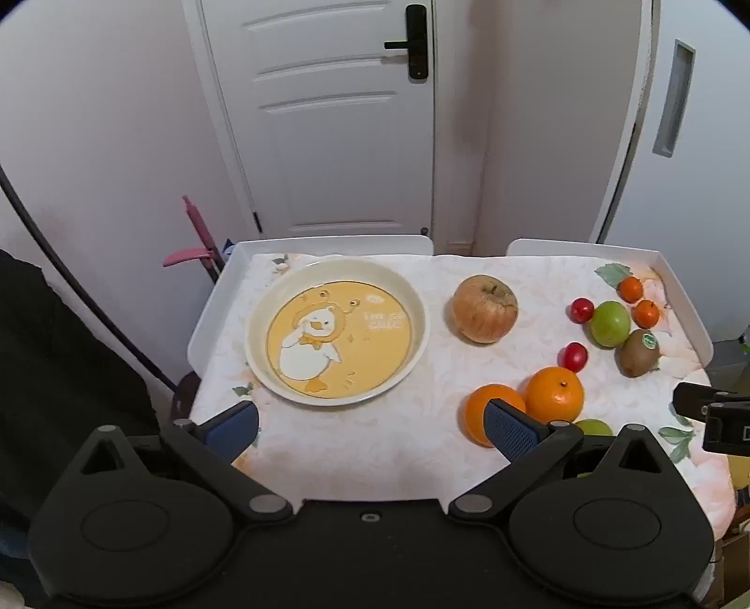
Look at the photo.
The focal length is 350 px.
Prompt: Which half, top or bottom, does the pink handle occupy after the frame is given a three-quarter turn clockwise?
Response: Bottom

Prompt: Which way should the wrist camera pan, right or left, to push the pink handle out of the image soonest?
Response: Right

